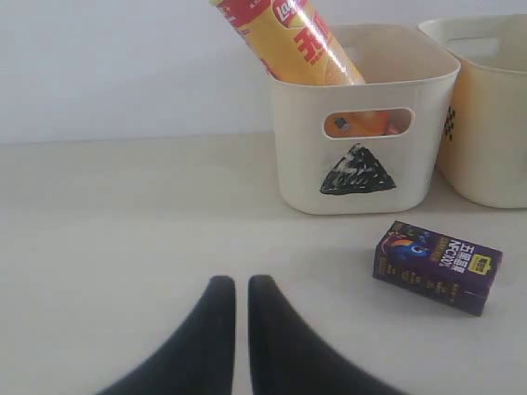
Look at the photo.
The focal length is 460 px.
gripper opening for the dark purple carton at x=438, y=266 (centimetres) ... 6
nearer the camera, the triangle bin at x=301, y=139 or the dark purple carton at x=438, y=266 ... dark purple carton
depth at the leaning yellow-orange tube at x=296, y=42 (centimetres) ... 42
